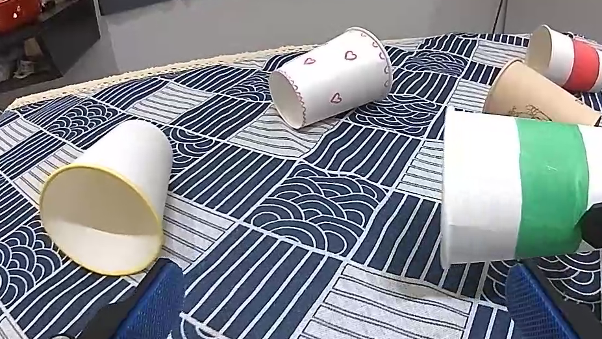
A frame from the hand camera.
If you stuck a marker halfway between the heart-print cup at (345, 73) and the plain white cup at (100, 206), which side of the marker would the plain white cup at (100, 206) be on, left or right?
left
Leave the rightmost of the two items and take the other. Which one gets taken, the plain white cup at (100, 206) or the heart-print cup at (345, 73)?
the plain white cup
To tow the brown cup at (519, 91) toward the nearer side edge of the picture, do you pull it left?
no
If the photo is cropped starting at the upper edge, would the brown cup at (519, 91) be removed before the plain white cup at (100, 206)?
yes
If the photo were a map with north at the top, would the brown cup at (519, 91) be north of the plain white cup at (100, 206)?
yes
